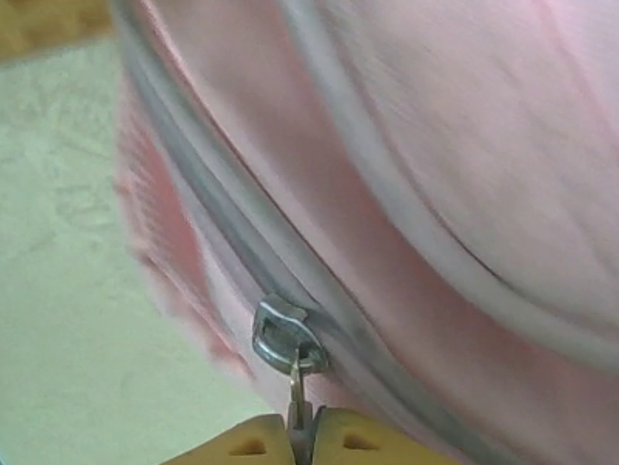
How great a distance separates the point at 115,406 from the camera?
0.276 m

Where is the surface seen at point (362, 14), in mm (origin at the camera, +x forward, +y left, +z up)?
(104, -9, 37)

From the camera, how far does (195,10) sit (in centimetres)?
11.2

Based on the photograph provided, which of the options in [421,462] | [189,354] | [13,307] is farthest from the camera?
[13,307]

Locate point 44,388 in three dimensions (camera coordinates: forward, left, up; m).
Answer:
(0.301, 0.131, -0.077)

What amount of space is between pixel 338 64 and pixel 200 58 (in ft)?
0.088

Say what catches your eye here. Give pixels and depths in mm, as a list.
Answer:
- zip slider [285, 334]: 110 mm

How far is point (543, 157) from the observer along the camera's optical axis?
0.338 feet

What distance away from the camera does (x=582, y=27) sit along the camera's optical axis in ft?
0.330

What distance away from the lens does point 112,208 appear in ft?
0.934

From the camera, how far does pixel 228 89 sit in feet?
0.371

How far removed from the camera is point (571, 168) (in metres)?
0.102

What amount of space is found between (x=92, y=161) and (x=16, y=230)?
0.213 ft

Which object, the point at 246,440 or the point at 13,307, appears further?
the point at 13,307

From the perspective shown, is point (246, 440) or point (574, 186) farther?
point (574, 186)

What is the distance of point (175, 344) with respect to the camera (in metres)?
0.261

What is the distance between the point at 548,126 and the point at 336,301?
0.047 metres

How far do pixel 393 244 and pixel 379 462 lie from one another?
44 mm
